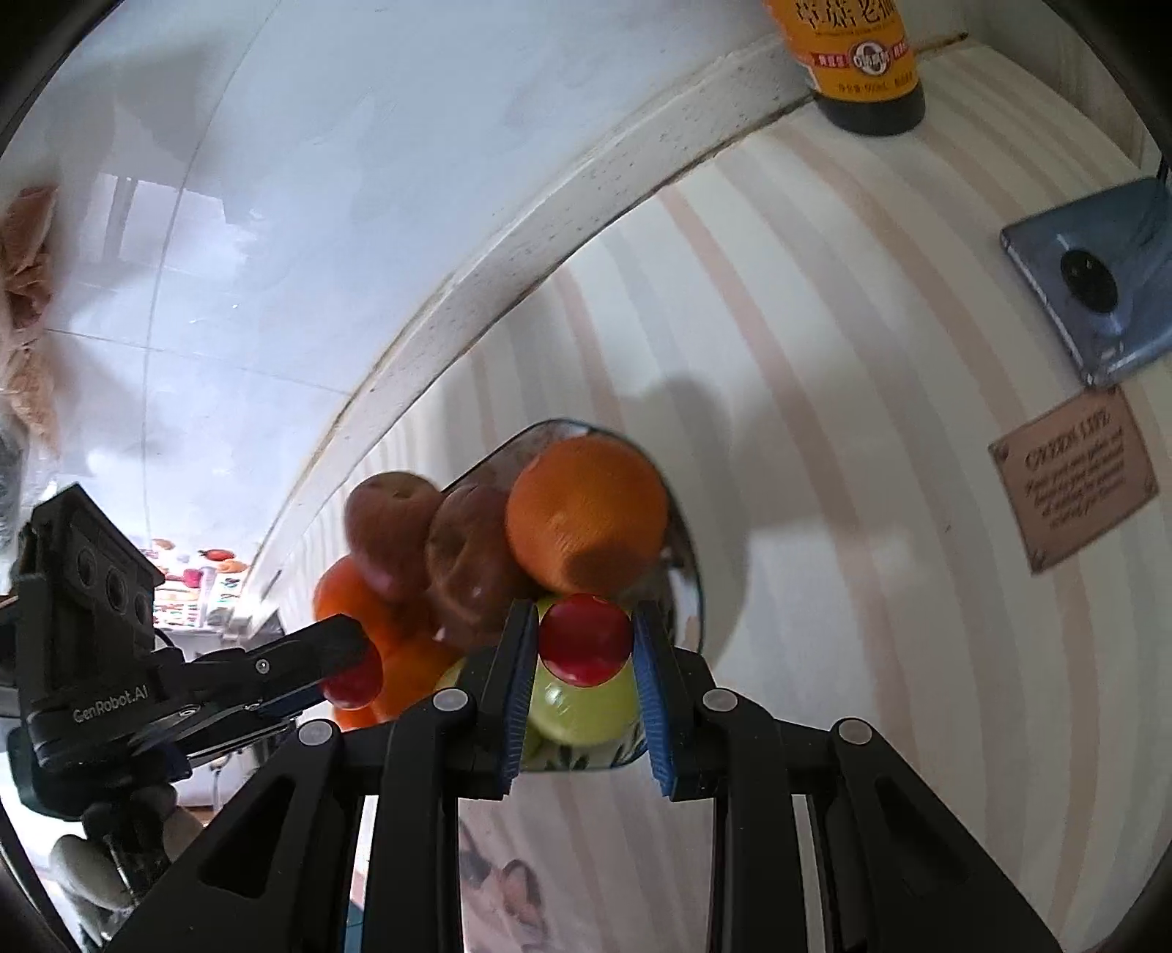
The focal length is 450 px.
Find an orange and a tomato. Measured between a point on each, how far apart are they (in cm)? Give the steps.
Orange: pixel (587, 504), depth: about 13.5 cm
Tomato: pixel (584, 636), depth: about 11.1 cm
Difference in the image plane: about 3.3 cm
Depth difference = 13.5 - 11.1 = 2.4 cm
Distance = sqrt(difference in the image plane^2 + depth difference^2) = sqrt(3.3^2 + 2.4^2) = 4.1 cm
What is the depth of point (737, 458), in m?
0.174
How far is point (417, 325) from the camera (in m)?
0.281
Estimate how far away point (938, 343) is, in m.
0.122
